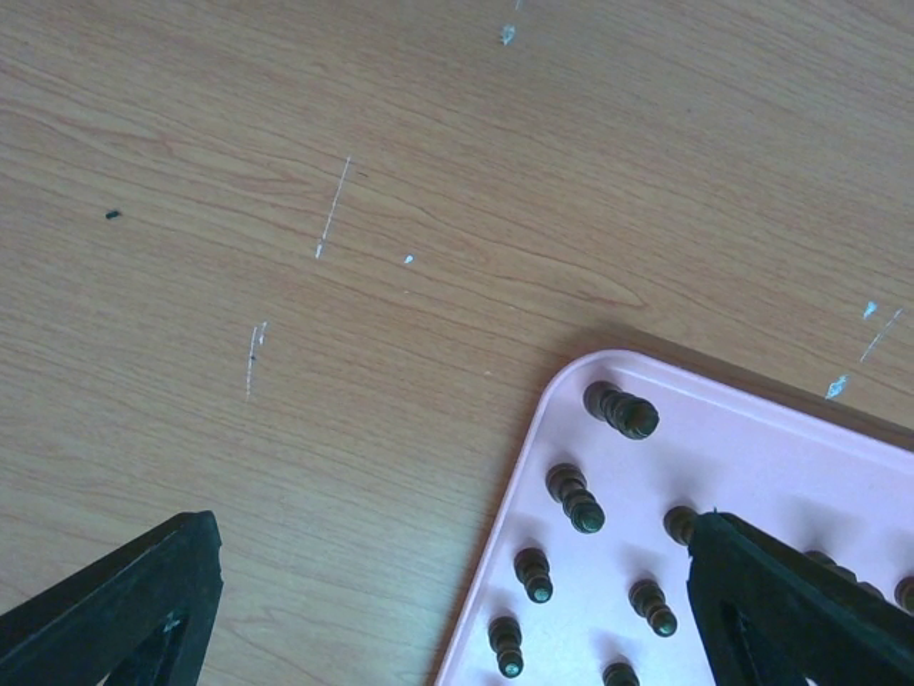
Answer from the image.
fingertip-to-tray located at (757, 443) lateral offset (inches; count right as positive)	5.5
the tray located at (757, 443) approach-axis distance ahead of gripper (inches)	5.6
